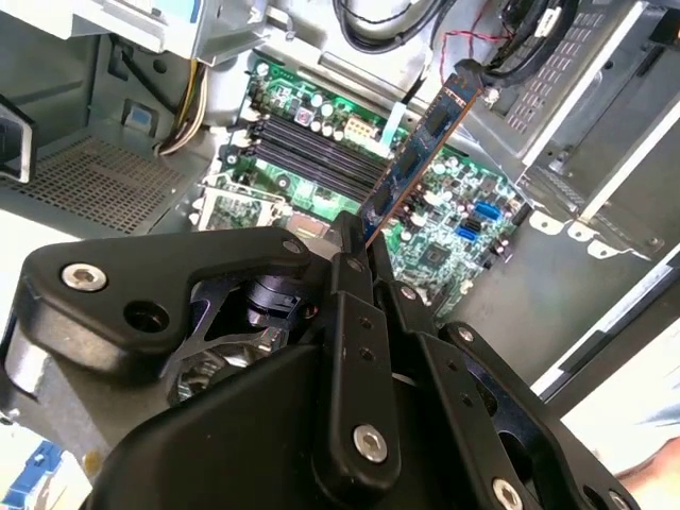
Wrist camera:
1. Need depth of the spot at pixel (446, 276) from the camera. [centimetres] Use a full sentence.
The spot at pixel (446, 276) sits 38.4 centimetres from the camera.
2. What's the extra depth of the spot at pixel (652, 209) beyond the spot at pixel (251, 374) (centimetres)? Use a full sentence.
The extra depth of the spot at pixel (652, 209) over the spot at pixel (251, 374) is 16.7 centimetres.
3. What's the camera's distance to the spot at pixel (342, 68) (centimetres)? Use a full sentence.
The image puts the spot at pixel (342, 68) at a depth of 30.9 centimetres.
4. Estimate depth: the spot at pixel (418, 108). [centimetres] Use a full sentence.
The distance between the camera and the spot at pixel (418, 108) comes out to 32.2 centimetres.
5. So which is further, the spot at pixel (632, 107) or the spot at pixel (270, 239)? Use a full sentence.
Between the spot at pixel (632, 107) and the spot at pixel (270, 239), the more distant from the lens is the spot at pixel (632, 107).
6. What distance is there between the spot at pixel (652, 209) and the spot at pixel (251, 374) (centimetres)? Use a full sentence.
The direct distance between the spot at pixel (652, 209) and the spot at pixel (251, 374) works out to 26.2 centimetres.
7. dist the spot at pixel (446, 276) to the spot at pixel (632, 107) (centimetres)? Reply in plain English.
Straight-line distance, the spot at pixel (446, 276) to the spot at pixel (632, 107): 18.8 centimetres.
8. What is the Euclidean distance between the spot at pixel (342, 68) and the spot at pixel (418, 108) (centimetres)? Use a full sentence.
The spot at pixel (342, 68) and the spot at pixel (418, 108) are 6.5 centimetres apart.
